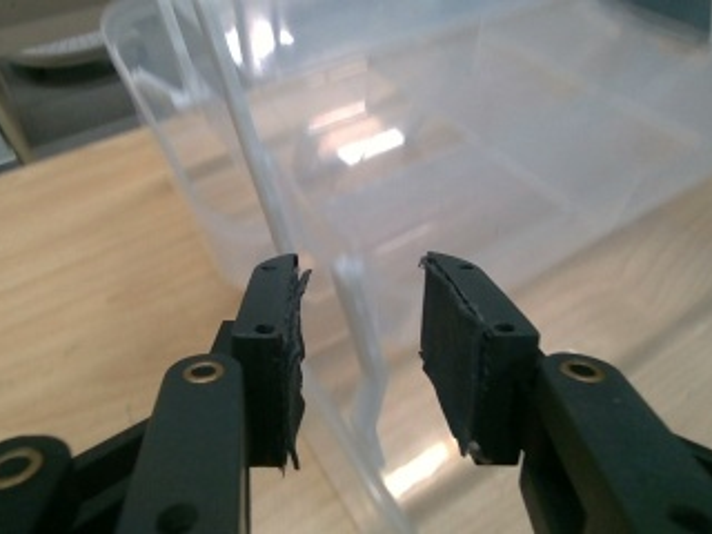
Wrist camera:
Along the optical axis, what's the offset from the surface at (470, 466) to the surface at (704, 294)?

78 mm

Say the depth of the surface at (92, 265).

329 mm

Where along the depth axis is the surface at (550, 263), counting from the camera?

341 mm

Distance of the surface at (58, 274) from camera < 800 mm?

Yes

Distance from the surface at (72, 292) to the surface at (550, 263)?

327 mm

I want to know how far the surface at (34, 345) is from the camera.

284 mm

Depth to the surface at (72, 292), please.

312 mm

